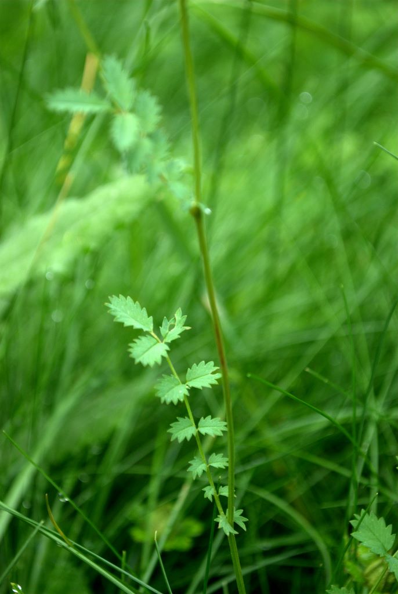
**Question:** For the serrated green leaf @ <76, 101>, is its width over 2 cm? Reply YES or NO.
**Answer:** NO

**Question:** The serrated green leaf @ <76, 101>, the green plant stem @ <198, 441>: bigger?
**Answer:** the green plant stem

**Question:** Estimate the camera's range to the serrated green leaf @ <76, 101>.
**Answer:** 35.2 cm

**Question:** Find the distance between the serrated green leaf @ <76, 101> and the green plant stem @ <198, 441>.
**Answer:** 14.5 cm

